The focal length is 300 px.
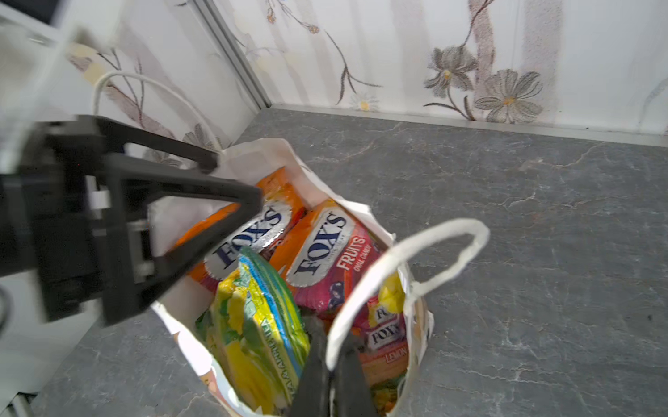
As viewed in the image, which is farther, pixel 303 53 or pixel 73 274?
pixel 303 53

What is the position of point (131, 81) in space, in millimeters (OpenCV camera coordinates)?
(-398, -235, 572)

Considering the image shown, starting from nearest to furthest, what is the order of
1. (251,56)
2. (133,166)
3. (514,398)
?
(133,166) → (514,398) → (251,56)

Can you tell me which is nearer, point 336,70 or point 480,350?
point 480,350

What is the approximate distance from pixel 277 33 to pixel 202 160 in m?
0.501

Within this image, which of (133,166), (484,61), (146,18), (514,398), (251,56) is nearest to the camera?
(133,166)

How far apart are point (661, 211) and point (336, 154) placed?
467 mm

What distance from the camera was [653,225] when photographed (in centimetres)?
36.3

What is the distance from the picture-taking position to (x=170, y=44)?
1.992 feet

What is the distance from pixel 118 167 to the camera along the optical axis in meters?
0.123

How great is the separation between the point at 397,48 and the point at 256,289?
1.580 ft

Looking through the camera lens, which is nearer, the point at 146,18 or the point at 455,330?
the point at 455,330

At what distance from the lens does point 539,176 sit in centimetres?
44.1

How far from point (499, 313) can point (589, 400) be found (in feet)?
0.320

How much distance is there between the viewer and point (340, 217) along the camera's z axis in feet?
0.928

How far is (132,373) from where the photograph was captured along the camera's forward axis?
1.651ft

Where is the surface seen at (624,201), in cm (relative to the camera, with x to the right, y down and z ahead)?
(36.7, -1.0, 38.7)

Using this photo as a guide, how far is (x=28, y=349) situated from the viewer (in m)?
0.551

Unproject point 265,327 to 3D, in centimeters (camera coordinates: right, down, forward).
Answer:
(-4.4, 7.1, 20.3)

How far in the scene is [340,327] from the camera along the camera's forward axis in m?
0.092

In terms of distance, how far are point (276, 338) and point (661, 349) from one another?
376mm

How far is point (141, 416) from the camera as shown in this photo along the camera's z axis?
462mm

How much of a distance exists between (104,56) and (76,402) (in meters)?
0.548
